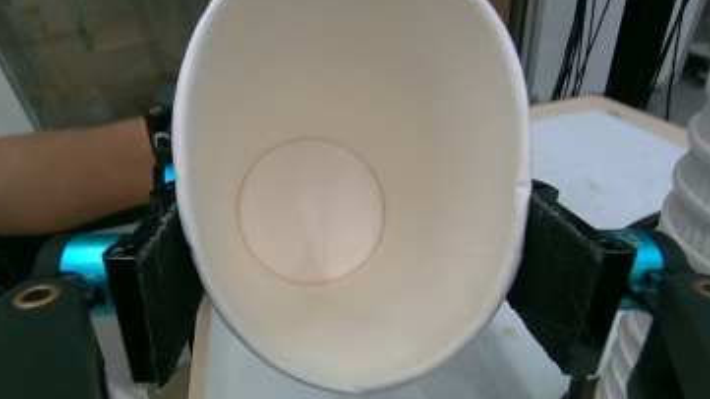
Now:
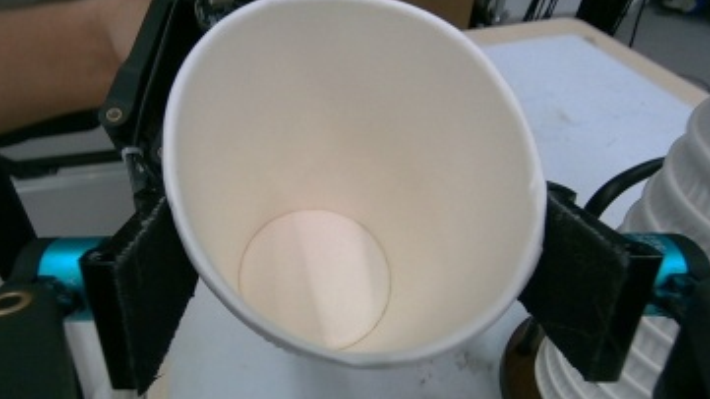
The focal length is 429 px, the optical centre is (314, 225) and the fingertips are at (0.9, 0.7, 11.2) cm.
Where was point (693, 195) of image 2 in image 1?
[688, 236]
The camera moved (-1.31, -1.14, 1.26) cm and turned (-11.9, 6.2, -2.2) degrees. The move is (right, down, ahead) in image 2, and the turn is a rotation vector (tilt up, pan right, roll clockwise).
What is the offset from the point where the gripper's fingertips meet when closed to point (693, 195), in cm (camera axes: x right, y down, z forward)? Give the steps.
Match in image 1: (688, 236)
Lens distortion: small
With the camera's turn undone = (688, 236) rotated by (11.9, -6.2, 2.2) degrees = (618, 161)
Shift in x = 618 - 693 = -75 px
Pixels from centre = 618 - 314 = 304 px
Depth = (focal length × move right - pixels from centre × move ahead) / shift = (429 × (-1.31) - 304 × 1.26) / (-75) = (-561.99 - 383.04) / (-75) = -945.03 / (-75) = 12.6 cm
Right of the camera ≈ 11.3 cm
Down from the camera ≈ -0.9 cm
Offset = (right, down, depth) - fingertips = (11.3, -0.9, 12.6) - (0.9, 0.7, 11.2) = (10.4, -1.6, 1.4) cm
Between the fingers? no
